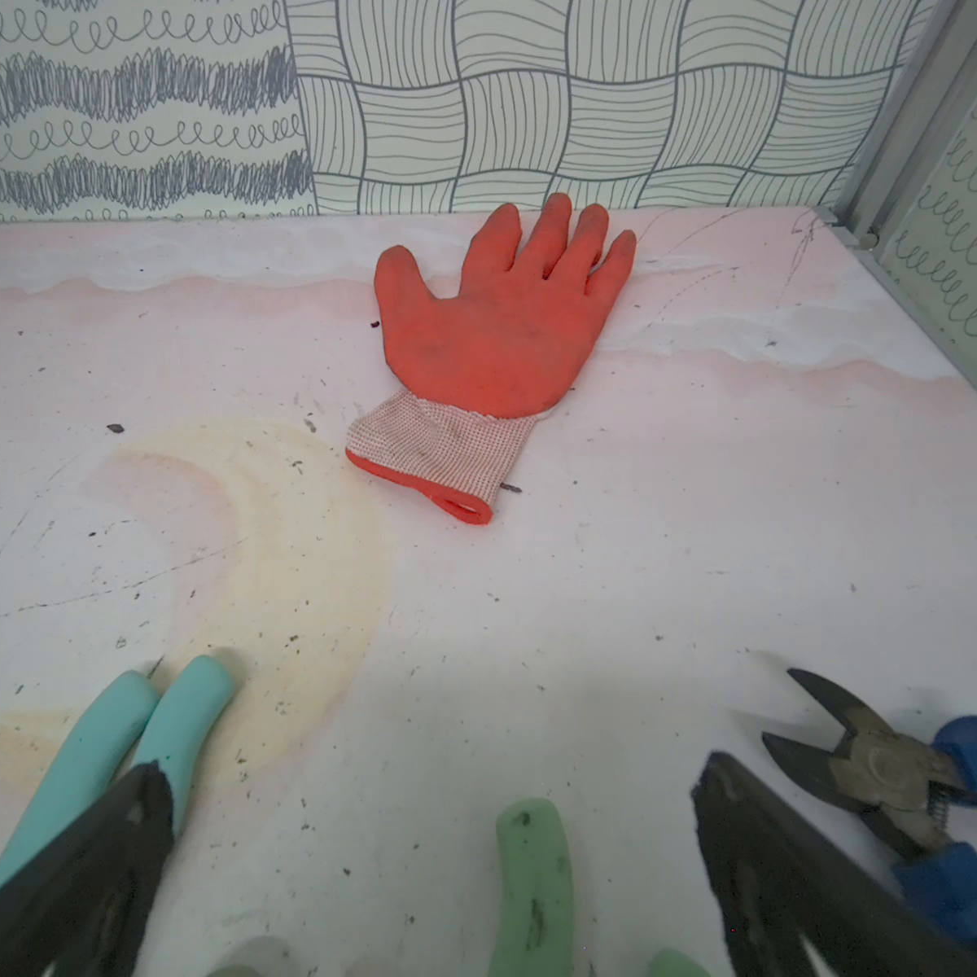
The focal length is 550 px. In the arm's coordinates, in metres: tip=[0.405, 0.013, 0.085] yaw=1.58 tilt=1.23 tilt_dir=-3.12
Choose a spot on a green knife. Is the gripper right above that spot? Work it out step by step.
Green knife: pixel (533, 879)
Spot straight below the gripper: (428, 877)
Error right in the picture ≈ 0.026 m
Error up in the picture ≈ -0.002 m
Picture right, in the arm's axes = (cos(yaw), sin(yaw)) = (cos(1.58), sin(1.58)) = (-0.009, 1.000)
Picture up, in the arm's axes = (-sin(yaw), cos(yaw)) = (-1.000, -0.009)
Move = error right · picture right + error up · picture up = 0.026 · (-0.009, 1.000) + (-0.002) · (-1.000, -0.009) = (0.002, 0.026) m
Goal = tip + move = (0.405, 0.013) + (0.002, 0.026) = (0.407, 0.039) m
Distance to move = √(0.002² + 0.026²) = 0.026 m
Lined up (within 0.02 m)? 0.026 ≥ 0.02, so no
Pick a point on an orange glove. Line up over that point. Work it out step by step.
Orange glove: pixel (504, 322)
Spot straight below the gripper: (428, 877)
Error right in the picture ≈ 0.036 m
Error up in the picture ≈ 0.206 m
Picture right, in the arm's axes = (cos(yaw), sin(yaw)) = (cos(1.58), sin(1.58)) = (-0.009, 1.000)
Picture up, in the arm's axes = (-sin(yaw), cos(yaw)) = (-1.000, -0.009)
Move = error right · picture right + error up · picture up = 0.036 · (-0.009, 1.000) + 0.206 · (-1.000, -0.009) = (-0.206, 0.034) m
Goal = tip + move = (0.405, 0.013) + (-0.206, 0.034) = (0.199, 0.047) m
Distance to move = √((-0.206)² + 0.034²) = 0.209 m
Already lined up (within 0.02 m)? 0.209 ≥ 0.02, so no
